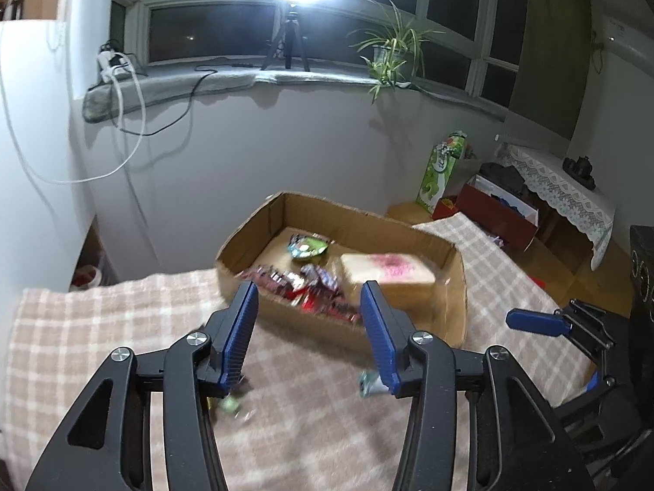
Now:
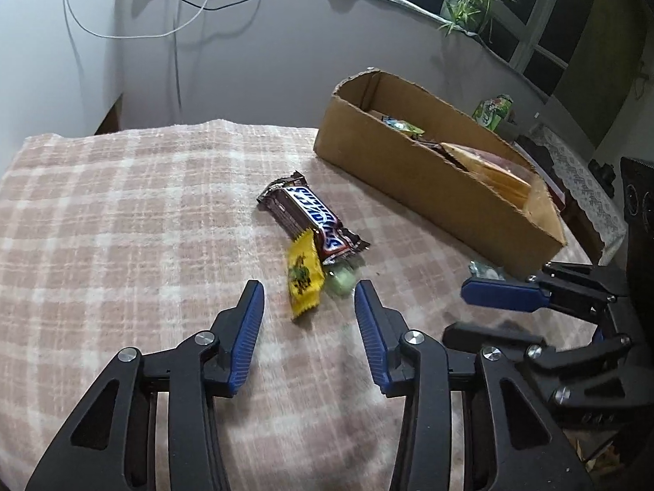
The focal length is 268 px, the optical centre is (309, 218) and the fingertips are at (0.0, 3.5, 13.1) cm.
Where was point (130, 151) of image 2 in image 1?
[97, 310]
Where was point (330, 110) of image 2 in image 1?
[218, 274]
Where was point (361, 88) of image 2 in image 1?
[262, 222]
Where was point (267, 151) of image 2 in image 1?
[187, 303]
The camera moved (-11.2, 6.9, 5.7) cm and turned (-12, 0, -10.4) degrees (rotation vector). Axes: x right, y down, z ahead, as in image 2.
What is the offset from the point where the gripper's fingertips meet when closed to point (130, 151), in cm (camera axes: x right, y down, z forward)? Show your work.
Match in image 1: (97, 310)
Lens distortion: too large to triangulate
Depth ~ 18.2 cm
Right of the camera ~ -14.9 cm
Down from the camera ~ -5.6 cm
Offset = (right, down, depth) - fingertips = (-14.9, -5.6, 18.2) - (0.0, 3.5, 13.1) = (-14.9, -9.1, 5.1) cm
Would the fingertips close on that exact spot? no
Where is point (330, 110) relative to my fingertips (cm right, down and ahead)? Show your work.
Match in image 1: (218, 274)
Lens distortion: too large to triangulate
Depth ~ 19.9 cm
Right of the camera ~ 1.7 cm
Down from the camera ~ -8.5 cm
Offset = (right, down, depth) - fingertips = (1.7, -8.5, 19.9) - (0.0, 3.5, 13.1) = (1.7, -12.0, 6.8) cm
Would the fingertips close on that exact spot? no
